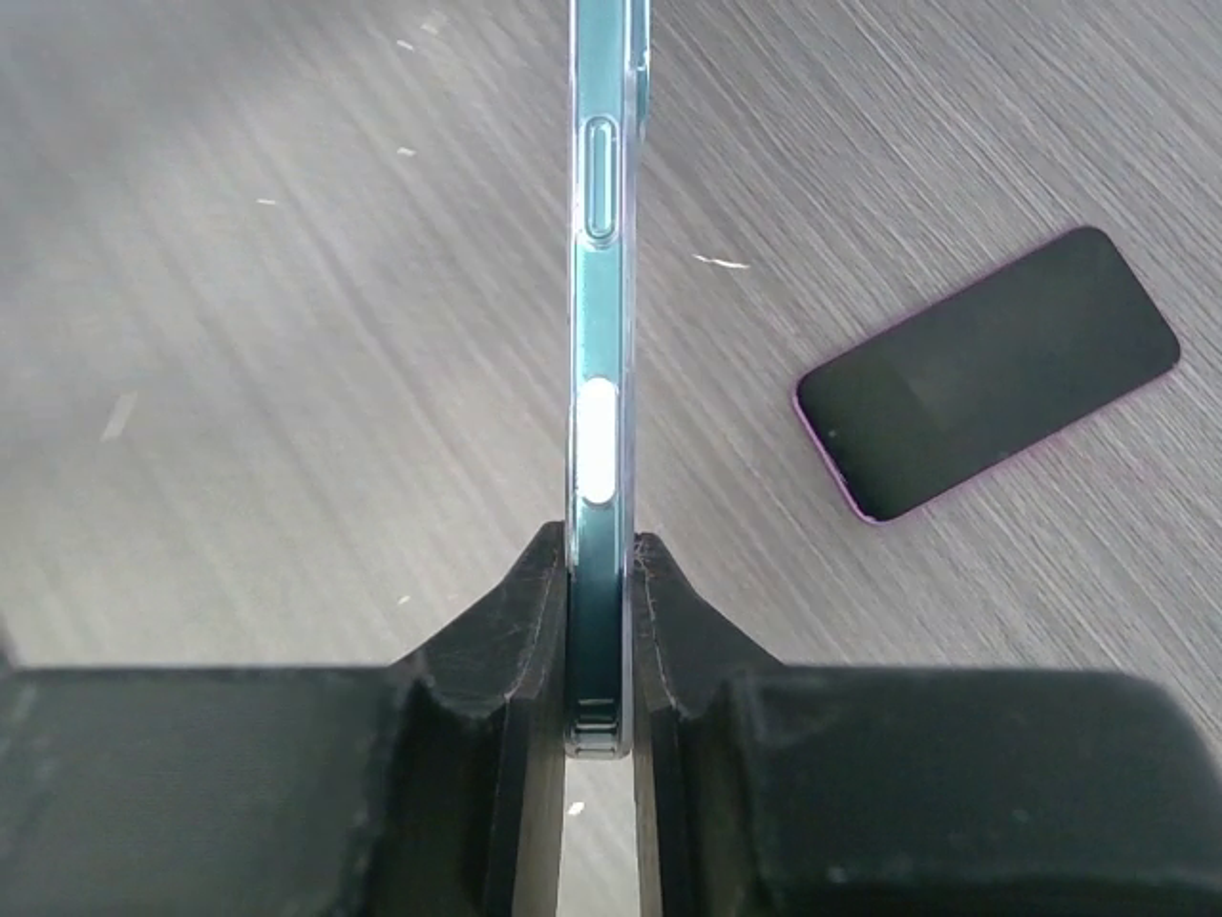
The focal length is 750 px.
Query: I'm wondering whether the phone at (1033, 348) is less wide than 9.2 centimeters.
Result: yes
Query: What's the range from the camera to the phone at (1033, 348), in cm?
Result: 29.8
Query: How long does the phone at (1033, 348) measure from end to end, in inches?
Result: 5.7
